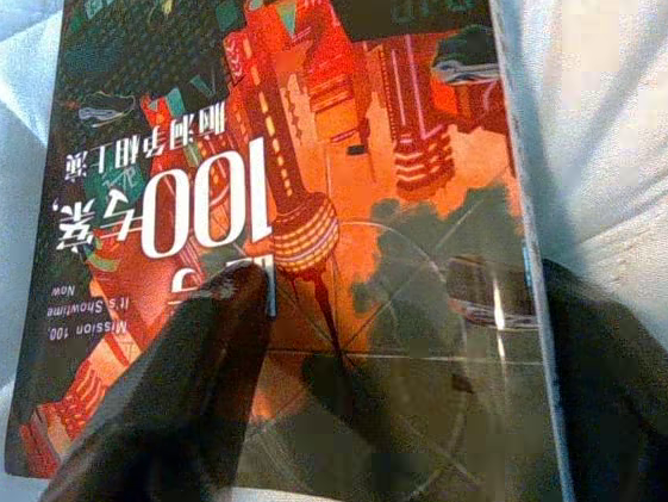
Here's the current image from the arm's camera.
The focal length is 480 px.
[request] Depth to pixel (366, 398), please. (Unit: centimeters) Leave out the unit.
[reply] 10
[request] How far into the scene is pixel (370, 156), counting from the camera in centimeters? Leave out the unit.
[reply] 10
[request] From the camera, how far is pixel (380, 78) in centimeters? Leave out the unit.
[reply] 10
